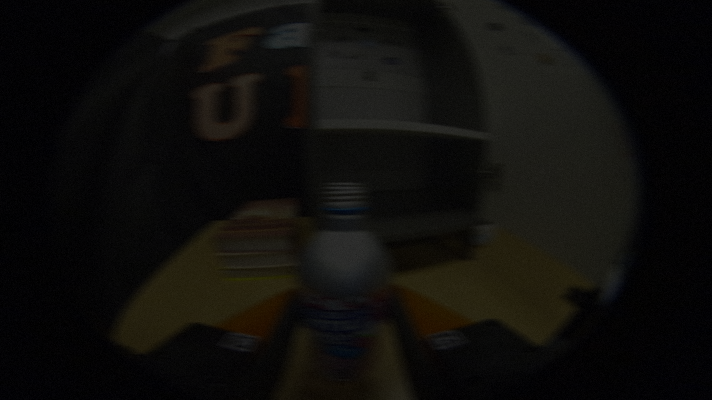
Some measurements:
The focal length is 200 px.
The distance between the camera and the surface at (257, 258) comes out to 36.0cm.
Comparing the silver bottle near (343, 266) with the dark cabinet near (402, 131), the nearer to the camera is the silver bottle.
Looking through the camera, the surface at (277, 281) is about 36.8cm away.
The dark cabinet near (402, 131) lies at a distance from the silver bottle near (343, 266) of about 28.3cm.
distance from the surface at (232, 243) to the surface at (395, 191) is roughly 45.5cm
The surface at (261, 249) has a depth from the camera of 35.4cm.
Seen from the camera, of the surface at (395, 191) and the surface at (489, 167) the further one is the surface at (395, 191).
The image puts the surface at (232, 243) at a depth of 33.7cm.
